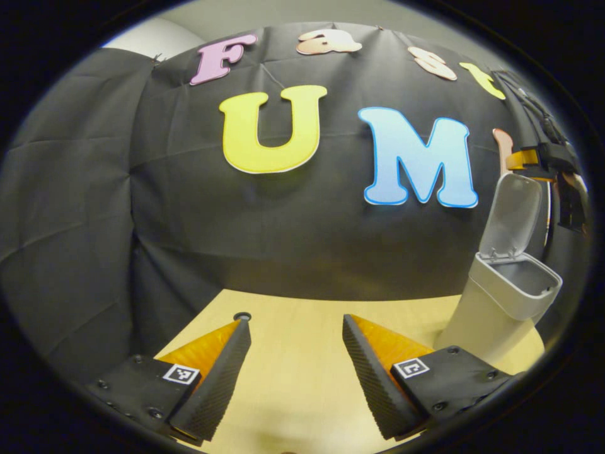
Operator: Estimate depth: point (297, 375).
Robot: about 33.4 cm
Operator: What margin of depth does point (133, 135) have over point (334, 334)?
Robot: about 11.1 cm
Operator: what is distance of point (419, 210) to the camera
Robot: about 51.3 cm
Operator: How far away from the viewer does point (381, 234) sit?
Robot: about 54.4 cm
Operator: Based on this photo, what's the distance between point (133, 135) and point (219, 241)?
Robot: about 73.7 cm
Operator: What distance separates point (120, 228) from the camera?
Robot: about 59.7 cm
